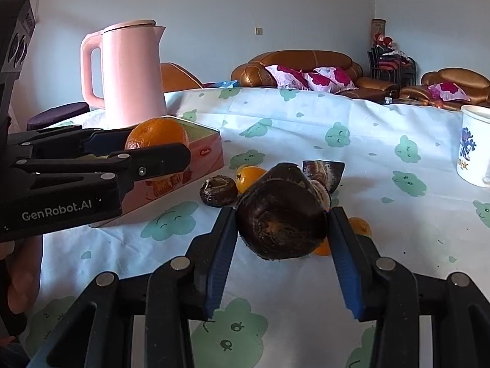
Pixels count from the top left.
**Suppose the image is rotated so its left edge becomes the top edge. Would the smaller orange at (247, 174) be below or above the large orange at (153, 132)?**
below

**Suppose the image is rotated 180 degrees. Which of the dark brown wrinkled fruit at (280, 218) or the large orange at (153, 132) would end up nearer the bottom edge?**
the large orange

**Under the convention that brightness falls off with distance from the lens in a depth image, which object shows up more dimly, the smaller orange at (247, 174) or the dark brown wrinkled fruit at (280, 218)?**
the smaller orange

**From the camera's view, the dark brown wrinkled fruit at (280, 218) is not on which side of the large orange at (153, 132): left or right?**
left

